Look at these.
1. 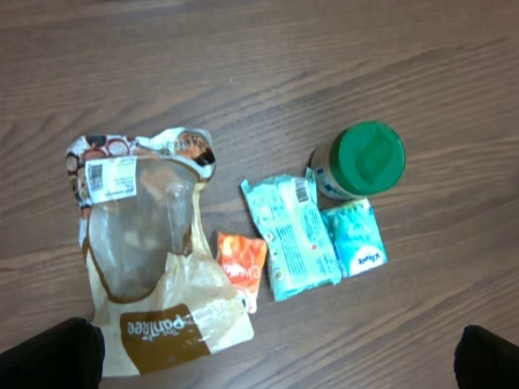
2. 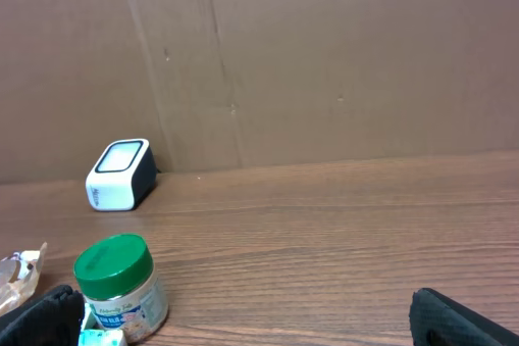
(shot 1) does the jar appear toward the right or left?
right
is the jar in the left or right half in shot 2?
left
